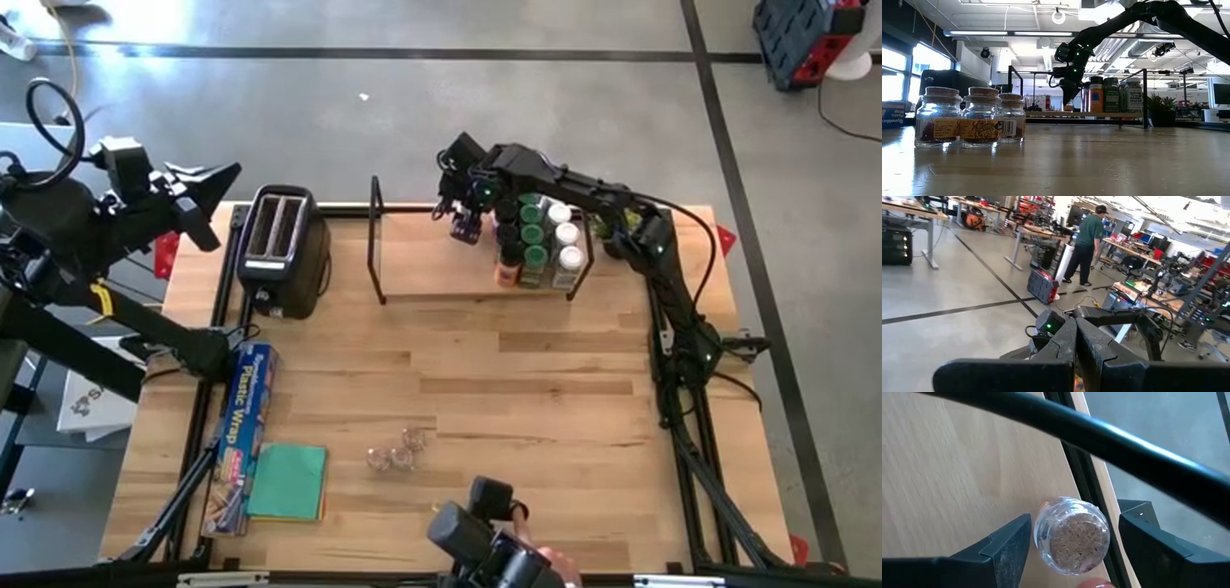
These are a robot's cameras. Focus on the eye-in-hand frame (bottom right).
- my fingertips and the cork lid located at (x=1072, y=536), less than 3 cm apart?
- Yes.
